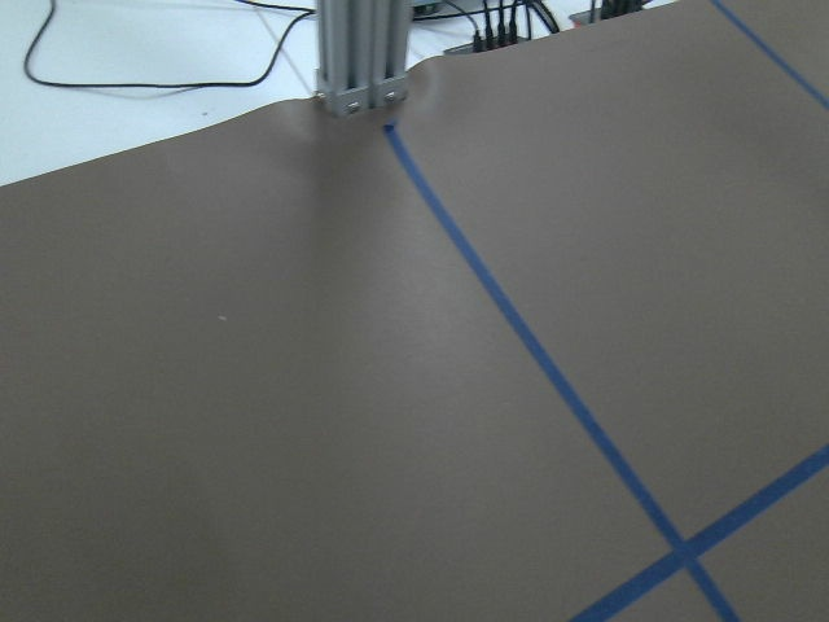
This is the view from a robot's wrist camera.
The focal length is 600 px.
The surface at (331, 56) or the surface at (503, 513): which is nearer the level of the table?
the surface at (503, 513)
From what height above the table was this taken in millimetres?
350 millimetres
